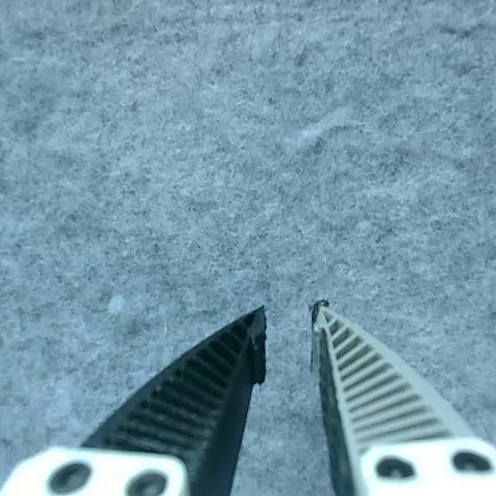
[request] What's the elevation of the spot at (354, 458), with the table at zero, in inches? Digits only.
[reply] 2.7
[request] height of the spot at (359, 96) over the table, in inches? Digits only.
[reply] 0.0
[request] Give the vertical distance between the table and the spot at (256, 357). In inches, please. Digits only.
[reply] 1.1
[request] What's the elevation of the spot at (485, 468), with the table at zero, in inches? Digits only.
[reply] 2.7
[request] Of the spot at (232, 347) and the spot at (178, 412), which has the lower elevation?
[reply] spot at (232, 347)
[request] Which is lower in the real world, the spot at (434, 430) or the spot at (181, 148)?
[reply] spot at (181, 148)
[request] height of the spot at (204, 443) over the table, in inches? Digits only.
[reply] 2.6
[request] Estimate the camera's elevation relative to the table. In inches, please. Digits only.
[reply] 5.8
